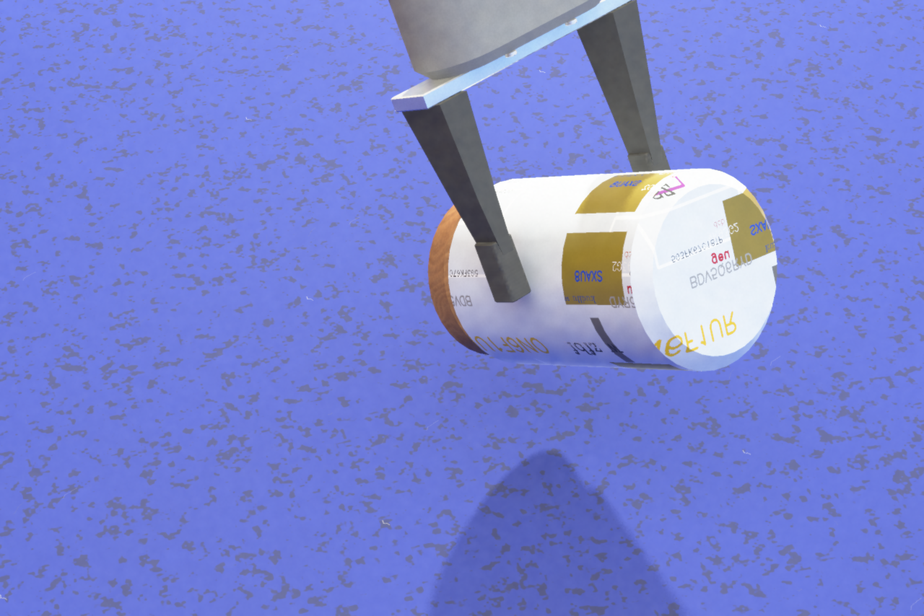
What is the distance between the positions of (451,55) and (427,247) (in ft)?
0.779

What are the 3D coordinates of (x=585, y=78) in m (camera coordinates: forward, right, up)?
(1.242, 0.065, 0.121)

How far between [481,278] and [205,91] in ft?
1.084

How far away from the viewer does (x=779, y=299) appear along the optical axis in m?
1.088

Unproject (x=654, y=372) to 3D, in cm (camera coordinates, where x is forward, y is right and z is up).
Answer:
(104.9, 8.6, -2.9)

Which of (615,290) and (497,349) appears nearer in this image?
(615,290)

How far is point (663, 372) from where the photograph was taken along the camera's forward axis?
3.441ft

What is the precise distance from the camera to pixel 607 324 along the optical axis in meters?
0.909

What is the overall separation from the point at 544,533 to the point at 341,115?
331 mm

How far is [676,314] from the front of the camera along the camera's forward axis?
896 millimetres

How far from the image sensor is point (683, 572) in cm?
94.9

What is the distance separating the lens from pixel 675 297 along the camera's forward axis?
2.939ft

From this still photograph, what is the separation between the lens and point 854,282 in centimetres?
109.7

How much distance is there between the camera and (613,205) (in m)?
0.910

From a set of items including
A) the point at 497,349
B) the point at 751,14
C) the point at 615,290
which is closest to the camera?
the point at 615,290

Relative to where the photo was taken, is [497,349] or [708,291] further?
[497,349]

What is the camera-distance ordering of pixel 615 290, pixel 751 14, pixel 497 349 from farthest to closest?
1. pixel 751 14
2. pixel 497 349
3. pixel 615 290

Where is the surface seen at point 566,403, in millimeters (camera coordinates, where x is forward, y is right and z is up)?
(1034, 46, -42)

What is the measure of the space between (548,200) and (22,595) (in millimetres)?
266

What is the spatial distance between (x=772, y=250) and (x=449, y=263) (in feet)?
0.450

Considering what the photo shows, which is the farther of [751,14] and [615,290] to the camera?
[751,14]

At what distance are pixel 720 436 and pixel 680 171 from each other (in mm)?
151

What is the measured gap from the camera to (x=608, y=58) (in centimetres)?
96.5
